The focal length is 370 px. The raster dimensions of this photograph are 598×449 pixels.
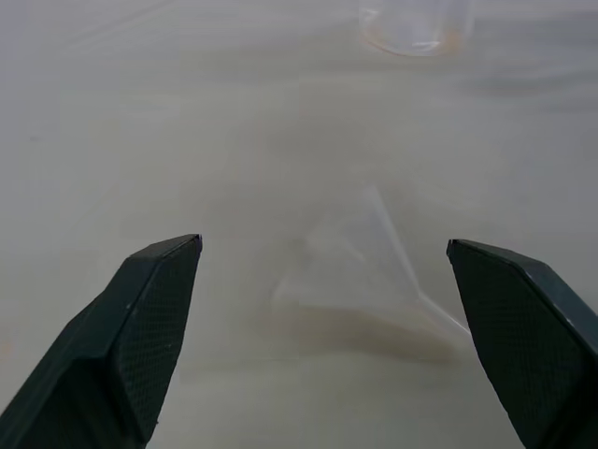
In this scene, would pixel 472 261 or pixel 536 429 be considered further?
pixel 472 261

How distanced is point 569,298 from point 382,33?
0.950 ft

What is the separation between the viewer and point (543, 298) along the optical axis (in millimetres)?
65

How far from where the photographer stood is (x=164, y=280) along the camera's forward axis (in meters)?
0.074

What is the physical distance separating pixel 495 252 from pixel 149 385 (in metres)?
0.078

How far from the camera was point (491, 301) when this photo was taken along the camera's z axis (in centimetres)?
8.0

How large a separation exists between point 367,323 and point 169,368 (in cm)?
7.7

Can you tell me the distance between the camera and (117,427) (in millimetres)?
62

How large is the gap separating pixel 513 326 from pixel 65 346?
3.13 inches

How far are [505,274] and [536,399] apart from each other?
24 millimetres

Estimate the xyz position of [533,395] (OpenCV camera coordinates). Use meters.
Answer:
(0.043, 0.031, 0.066)

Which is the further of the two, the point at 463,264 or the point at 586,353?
the point at 463,264

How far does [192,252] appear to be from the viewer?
9.5 cm

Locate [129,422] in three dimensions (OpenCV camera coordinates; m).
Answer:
(-0.029, 0.034, 0.063)

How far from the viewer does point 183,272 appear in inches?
3.39

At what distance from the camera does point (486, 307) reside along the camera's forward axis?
0.082 metres

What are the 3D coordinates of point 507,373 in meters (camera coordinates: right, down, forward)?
(0.042, 0.030, 0.072)

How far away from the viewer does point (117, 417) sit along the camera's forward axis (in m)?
0.062

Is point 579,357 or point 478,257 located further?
point 478,257

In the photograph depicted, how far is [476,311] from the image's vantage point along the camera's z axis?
8.6 centimetres

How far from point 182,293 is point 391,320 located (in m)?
0.080
